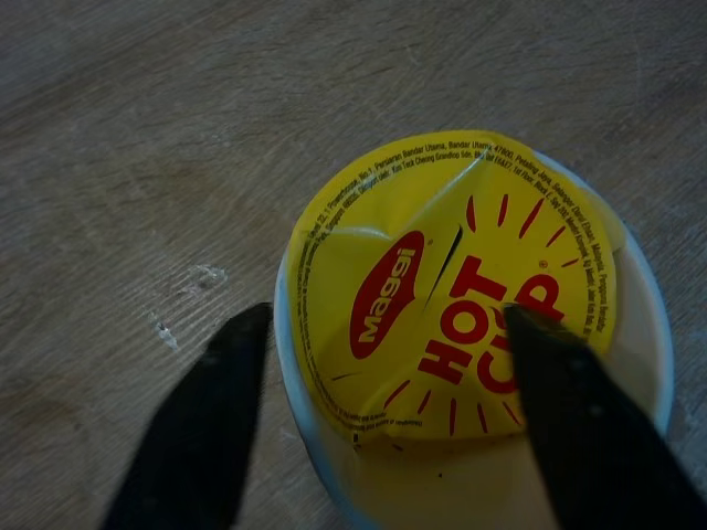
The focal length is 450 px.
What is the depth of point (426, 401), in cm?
12.9
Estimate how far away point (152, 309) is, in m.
0.170
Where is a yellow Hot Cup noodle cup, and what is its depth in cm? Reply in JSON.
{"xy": [445, 226], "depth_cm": 11.5}
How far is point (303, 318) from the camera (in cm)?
12.8
